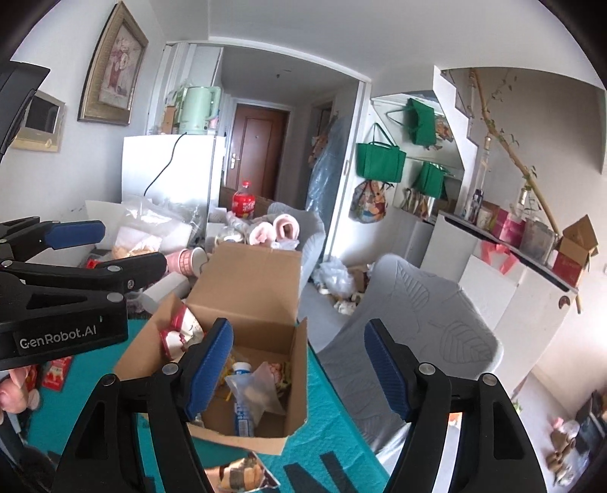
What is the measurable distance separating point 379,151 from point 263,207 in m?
1.265

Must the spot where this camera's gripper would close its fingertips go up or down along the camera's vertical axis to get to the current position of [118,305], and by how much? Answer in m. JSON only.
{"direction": "up", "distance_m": 0.020}

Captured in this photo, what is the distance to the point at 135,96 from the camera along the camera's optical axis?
0.838 meters

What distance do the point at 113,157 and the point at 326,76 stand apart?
1936 millimetres

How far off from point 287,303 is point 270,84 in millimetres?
2845

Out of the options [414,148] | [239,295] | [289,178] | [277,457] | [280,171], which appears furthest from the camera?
[280,171]

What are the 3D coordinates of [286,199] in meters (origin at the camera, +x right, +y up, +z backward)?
(-0.199, 0.933, -3.594)

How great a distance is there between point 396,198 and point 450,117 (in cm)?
111.5

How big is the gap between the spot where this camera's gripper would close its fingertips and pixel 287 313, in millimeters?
341

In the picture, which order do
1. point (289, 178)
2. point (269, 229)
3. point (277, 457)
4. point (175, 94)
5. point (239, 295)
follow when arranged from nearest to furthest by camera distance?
point (277, 457), point (239, 295), point (269, 229), point (175, 94), point (289, 178)

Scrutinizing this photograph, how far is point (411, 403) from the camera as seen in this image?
60mm

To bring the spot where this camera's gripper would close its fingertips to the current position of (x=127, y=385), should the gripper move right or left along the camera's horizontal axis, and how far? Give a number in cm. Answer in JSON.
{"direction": "left", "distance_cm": 6.5}

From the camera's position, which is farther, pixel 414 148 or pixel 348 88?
pixel 414 148

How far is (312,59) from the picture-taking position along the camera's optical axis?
1.337m

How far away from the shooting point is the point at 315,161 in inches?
91.25

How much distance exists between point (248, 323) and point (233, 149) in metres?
3.749

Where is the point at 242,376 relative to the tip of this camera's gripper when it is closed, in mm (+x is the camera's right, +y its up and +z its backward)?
(-88, -145, -194)

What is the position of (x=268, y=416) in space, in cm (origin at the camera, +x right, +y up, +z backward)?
(-5.1, -26.8, -32.9)

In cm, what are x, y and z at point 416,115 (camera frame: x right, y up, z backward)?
(110.3, 134.5, -169.0)

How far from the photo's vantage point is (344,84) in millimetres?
1848

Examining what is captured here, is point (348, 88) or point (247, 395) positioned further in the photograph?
point (348, 88)

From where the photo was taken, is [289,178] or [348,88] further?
[289,178]

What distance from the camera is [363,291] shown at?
6.434ft

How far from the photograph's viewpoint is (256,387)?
1.055 feet

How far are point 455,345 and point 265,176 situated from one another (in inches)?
154.08

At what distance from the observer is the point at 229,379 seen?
31.5 centimetres

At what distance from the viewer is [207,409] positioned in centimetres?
31.6
